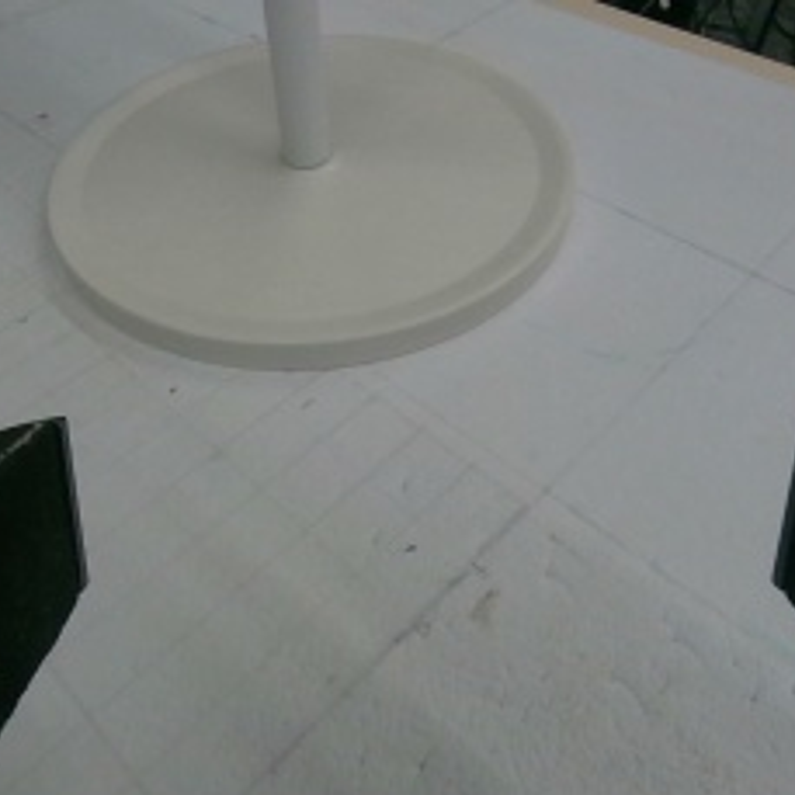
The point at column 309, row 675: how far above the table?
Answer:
0 mm.
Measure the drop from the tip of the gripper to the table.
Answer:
86 mm.
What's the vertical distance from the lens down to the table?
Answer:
179 mm.
